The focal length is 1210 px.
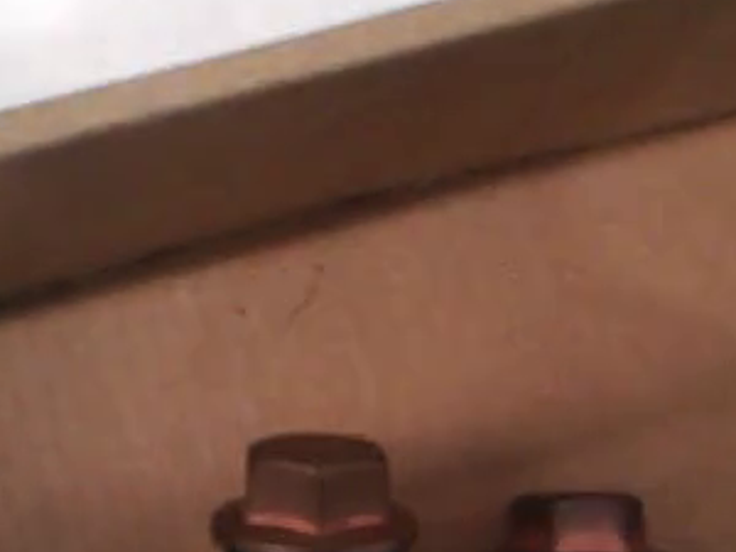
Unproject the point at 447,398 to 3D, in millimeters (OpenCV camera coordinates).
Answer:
(11, 17, 169)

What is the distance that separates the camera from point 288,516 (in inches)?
4.14

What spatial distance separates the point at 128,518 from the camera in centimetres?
15.8

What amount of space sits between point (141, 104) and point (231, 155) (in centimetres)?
2.0

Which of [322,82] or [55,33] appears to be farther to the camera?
[55,33]

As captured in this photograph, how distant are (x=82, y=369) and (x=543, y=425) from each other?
64mm

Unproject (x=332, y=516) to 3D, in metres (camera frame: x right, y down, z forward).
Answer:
(-0.003, 0.021, 0.104)

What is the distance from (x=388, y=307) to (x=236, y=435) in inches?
1.10

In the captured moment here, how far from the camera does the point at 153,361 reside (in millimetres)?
164

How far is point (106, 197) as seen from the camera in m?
0.137

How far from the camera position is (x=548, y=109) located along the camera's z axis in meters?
0.157

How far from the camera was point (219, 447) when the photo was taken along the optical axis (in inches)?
6.40

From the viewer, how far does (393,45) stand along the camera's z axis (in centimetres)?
12.2

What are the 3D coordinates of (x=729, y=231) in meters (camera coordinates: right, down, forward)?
(0.052, -0.006, 0.180)

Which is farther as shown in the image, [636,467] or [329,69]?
[636,467]

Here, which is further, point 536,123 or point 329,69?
point 536,123

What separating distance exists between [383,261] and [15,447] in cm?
5.7

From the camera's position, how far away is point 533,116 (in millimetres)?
157

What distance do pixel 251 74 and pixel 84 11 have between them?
6.5 centimetres

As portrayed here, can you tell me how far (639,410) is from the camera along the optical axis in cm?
17.2

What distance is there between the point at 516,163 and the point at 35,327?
2.85 inches
